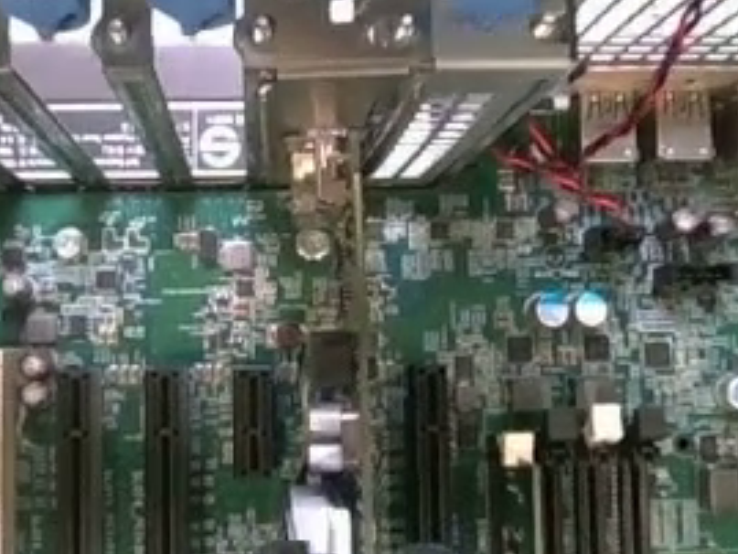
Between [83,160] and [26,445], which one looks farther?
[26,445]

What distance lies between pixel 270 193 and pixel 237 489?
2.79 inches

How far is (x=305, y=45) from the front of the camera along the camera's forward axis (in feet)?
0.505

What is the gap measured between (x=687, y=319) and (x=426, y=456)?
0.073m

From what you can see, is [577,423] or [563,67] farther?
[577,423]

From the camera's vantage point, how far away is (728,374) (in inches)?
10.47

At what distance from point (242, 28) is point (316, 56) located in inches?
0.45

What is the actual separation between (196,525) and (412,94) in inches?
5.10

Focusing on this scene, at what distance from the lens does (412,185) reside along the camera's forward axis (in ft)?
0.852

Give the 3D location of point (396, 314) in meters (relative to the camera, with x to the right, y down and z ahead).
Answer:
(0.006, 0.009, 0.262)

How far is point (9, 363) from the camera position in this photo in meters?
0.242

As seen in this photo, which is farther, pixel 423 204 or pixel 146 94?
pixel 423 204

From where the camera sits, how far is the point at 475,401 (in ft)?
0.856

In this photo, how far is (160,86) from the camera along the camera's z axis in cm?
16.4

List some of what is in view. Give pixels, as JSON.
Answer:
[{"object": "gpu", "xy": [327, 451]}]

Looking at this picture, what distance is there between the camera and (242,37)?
0.498ft

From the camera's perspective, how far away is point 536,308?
0.260m

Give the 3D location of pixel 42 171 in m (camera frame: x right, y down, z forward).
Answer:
(-0.072, -0.023, 0.233)
